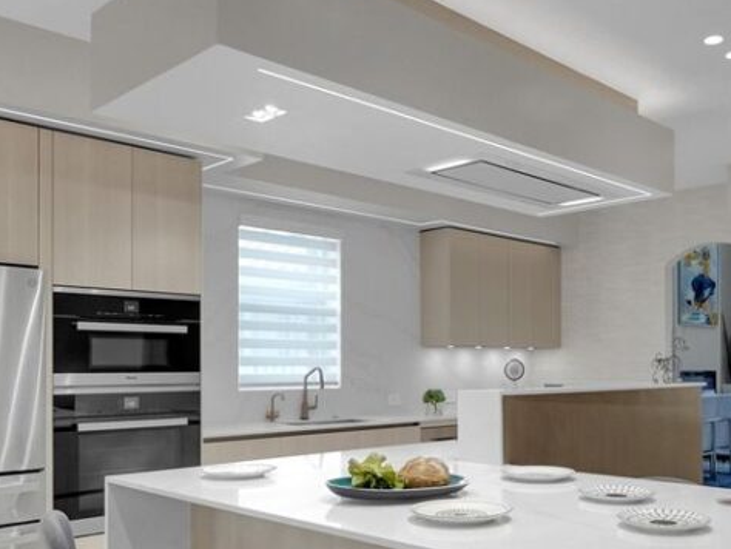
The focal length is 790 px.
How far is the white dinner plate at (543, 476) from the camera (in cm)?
260.0
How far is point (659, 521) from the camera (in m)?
1.821
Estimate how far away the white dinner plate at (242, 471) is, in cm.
267.1
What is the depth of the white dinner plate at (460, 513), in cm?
190.9
